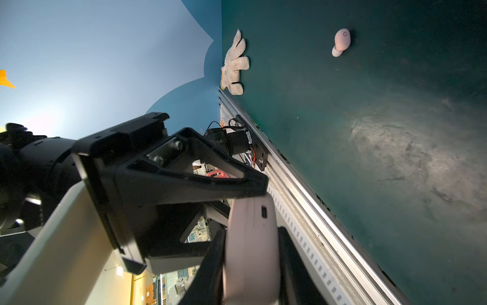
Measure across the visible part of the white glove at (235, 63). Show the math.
Real span ≈ 15.9 cm
Edge pixels: (229, 91), (242, 38)
Span in the image = √((242 − 229)² + (91 − 38)²) = 55 px
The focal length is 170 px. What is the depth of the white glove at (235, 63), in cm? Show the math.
Depth = focal length × real span / span in the image = 170 × 15.9 / 55 = 49.1 cm
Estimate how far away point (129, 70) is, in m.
0.575
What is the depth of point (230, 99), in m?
0.621
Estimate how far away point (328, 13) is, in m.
0.218
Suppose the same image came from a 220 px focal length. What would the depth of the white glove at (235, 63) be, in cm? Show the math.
Depth = focal length × real span / span in the image = 220 × 15.9 / 55 = 63.6 cm
